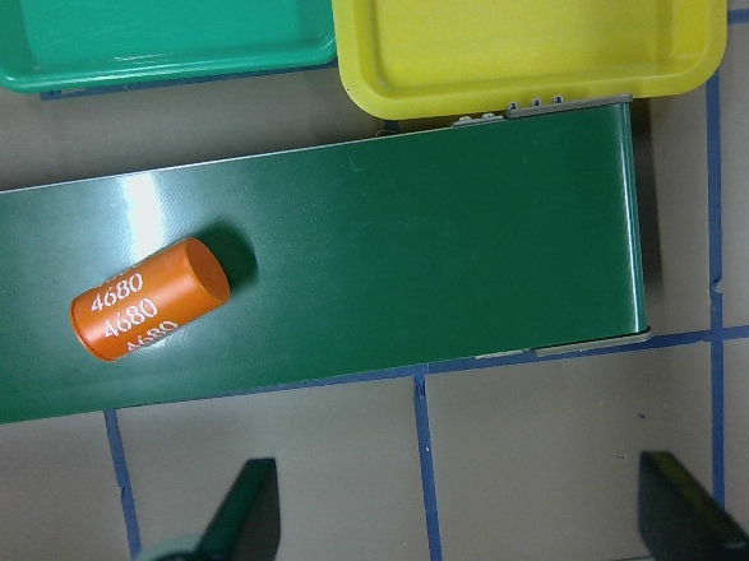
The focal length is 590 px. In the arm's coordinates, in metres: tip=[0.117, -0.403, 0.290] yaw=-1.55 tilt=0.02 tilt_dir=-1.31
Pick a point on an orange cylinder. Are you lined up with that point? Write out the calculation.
Orange cylinder: at (180, 283)
Spot straight below the gripper: (422, 306)
Gap right in the image ≈ -0.146 m
Gap up in the image ≈ 0.023 m
Image right, in the arm's axes = (cos(yaw), sin(yaw)) = (cos(-1.55), sin(-1.55)) = (0.021, -1.000)
Image up, in the arm's axes = (-sin(yaw), cos(yaw)) = (1.000, 0.021)
Move = gap right · image right + gap up · image up = -0.146 · (0.021, -1.000) + 0.023 · (1.000, 0.021) = (0.020, 0.146) m
Target = tip + move = (0.117, -0.403) + (0.020, 0.146) = (0.137, -0.257) m
Length of the move = √(0.020² + 0.146²) = 0.147 m
Lined up (within 0.02 m)? 0.147 ≥ 0.02, so no
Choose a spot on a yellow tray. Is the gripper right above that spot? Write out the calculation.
Yellow tray: at (447, 31)
Spot straight below the gripper: (422, 306)
Gap right in the image ≈ 0.024 m
Gap up in the image ≈ 0.189 m
Image right, in the arm's axes = (cos(yaw), sin(yaw)) = (cos(-1.55), sin(-1.55)) = (0.021, -1.000)
Image up, in the arm's axes = (-sin(yaw), cos(yaw)) = (1.000, 0.021)
Move = gap right · image right + gap up · image up = 0.024 · (0.021, -1.000) + 0.189 · (1.000, 0.021) = (0.190, -0.020) m
Target = tip + move = (0.117, -0.403) + (0.190, -0.020) = (0.307, -0.423) m
Length of the move = √(0.190² + (-0.020)²) = 0.191 m
Lined up (within 0.02 m)? 0.191 ≥ 0.02, so no
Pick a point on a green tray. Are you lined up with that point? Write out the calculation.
Green tray: at (92, 18)
Spot straight below the gripper: (422, 306)
Gap right in the image ≈ -0.227 m
Gap up in the image ≈ 0.202 m
Image right, in the arm's axes = (cos(yaw), sin(yaw)) = (cos(-1.55), sin(-1.55)) = (0.021, -1.000)
Image up, in the arm's axes = (-sin(yaw), cos(yaw)) = (1.000, 0.021)
Move = gap right · image right + gap up · image up = -0.227 · (0.021, -1.000) + 0.202 · (1.000, 0.021) = (0.197, 0.231) m
Target = tip + move = (0.117, -0.403) + (0.197, 0.231) = (0.314, -0.172) m
Length of the move = √(0.197² + 0.231²) = 0.304 m
Lined up (within 0.02 m)? 0.304 ≥ 0.02, so no
